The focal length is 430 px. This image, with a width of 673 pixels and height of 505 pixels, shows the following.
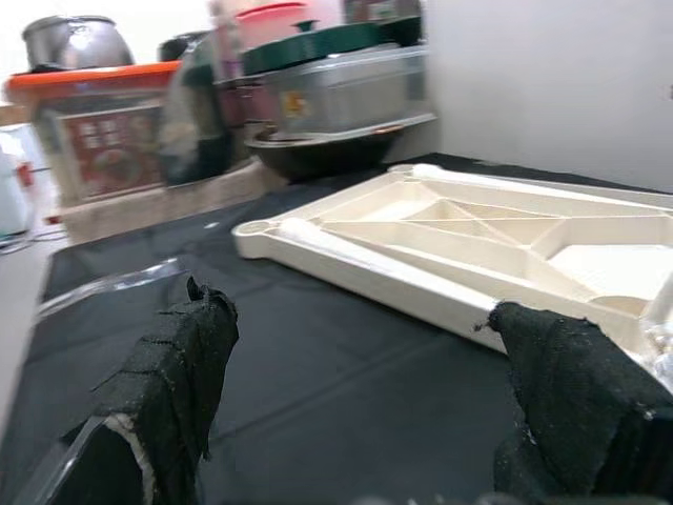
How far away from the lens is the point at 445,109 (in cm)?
86.0

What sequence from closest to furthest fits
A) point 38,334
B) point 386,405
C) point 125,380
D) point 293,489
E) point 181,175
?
point 125,380 → point 293,489 → point 386,405 → point 38,334 → point 181,175

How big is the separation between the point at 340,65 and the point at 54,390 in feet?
2.090

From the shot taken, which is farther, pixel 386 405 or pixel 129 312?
pixel 129 312

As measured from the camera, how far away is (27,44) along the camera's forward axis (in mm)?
1095

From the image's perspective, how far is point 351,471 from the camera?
24.2 centimetres

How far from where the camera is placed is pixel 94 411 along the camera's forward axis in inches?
2.38

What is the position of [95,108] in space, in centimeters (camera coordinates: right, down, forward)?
(-50.0, -29.3, 86.9)

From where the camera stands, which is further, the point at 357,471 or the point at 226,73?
the point at 226,73

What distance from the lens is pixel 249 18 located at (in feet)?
3.529

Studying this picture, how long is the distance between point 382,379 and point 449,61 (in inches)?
27.76

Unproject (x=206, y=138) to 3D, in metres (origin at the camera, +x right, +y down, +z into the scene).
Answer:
(-0.312, -0.266, 0.998)

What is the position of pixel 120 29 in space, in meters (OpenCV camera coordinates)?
(-0.634, -0.641, 1.227)

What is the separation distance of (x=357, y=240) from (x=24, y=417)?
0.318 m

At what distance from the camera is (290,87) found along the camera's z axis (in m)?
0.829

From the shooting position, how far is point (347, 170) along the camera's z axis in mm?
839

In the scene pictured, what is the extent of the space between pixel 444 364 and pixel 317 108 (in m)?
0.606

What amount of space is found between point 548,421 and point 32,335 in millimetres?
477

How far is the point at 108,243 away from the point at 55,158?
1.194 ft

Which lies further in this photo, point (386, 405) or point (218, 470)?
point (386, 405)

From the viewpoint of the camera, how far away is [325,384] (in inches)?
12.24

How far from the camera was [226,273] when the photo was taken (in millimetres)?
504

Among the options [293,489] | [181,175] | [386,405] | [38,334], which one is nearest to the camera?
[293,489]
